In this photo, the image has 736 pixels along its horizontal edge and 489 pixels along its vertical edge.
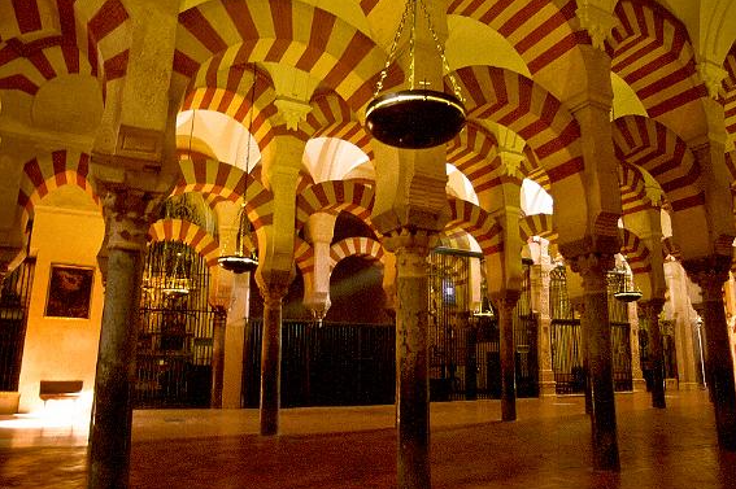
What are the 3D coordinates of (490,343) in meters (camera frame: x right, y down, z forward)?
(3.27, 2.63, 15.11)

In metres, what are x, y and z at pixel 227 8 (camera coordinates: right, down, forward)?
(-1.24, -2.09, 5.02)

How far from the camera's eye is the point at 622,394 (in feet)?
46.9

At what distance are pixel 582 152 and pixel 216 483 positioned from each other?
423cm

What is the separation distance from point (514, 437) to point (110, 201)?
5.11 meters

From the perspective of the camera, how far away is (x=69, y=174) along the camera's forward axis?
7540 millimetres

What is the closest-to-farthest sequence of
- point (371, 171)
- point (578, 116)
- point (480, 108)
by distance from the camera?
1. point (578, 116)
2. point (480, 108)
3. point (371, 171)

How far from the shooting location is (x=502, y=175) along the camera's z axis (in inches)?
359

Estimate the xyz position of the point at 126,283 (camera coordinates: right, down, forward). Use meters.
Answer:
(-1.42, 0.23, 3.38)

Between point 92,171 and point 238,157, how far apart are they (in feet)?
24.5

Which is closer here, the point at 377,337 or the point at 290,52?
the point at 290,52

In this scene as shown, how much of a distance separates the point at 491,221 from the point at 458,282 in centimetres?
607

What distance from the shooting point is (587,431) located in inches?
280

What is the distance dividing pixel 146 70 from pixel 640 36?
549 centimetres

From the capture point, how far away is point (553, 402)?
39.6 ft

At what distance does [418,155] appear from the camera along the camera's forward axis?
4.03 m

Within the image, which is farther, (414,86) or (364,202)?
(364,202)

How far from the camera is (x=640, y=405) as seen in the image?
11.0 metres

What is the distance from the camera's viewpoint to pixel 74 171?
24.5 ft

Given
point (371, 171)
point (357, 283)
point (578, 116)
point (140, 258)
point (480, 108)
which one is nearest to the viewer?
point (140, 258)

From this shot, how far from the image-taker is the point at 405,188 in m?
4.00

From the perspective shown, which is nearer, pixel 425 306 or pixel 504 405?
pixel 425 306

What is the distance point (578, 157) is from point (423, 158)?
2.07 meters
